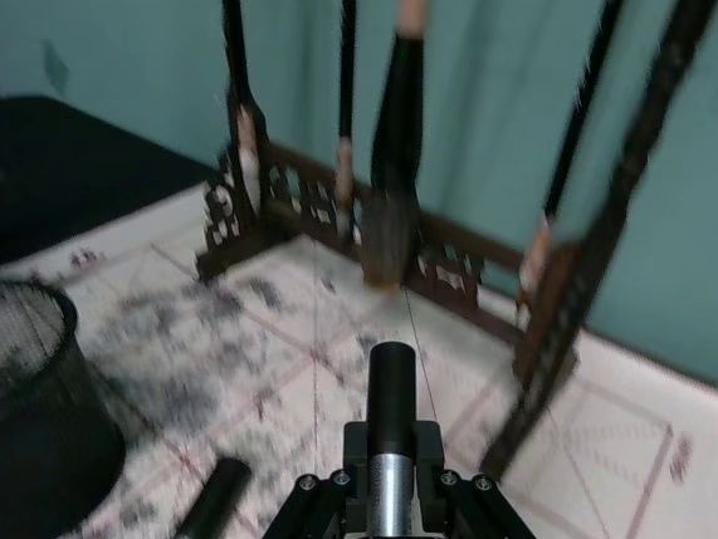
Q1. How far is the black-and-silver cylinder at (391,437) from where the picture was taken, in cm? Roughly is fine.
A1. 16 cm

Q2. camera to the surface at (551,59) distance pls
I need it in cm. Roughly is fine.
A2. 30 cm

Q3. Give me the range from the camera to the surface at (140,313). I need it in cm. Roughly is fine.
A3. 31 cm

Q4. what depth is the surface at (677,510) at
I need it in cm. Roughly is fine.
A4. 22 cm

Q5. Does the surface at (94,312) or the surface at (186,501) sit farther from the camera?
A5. the surface at (94,312)

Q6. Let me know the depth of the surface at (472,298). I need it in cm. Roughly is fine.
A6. 28 cm

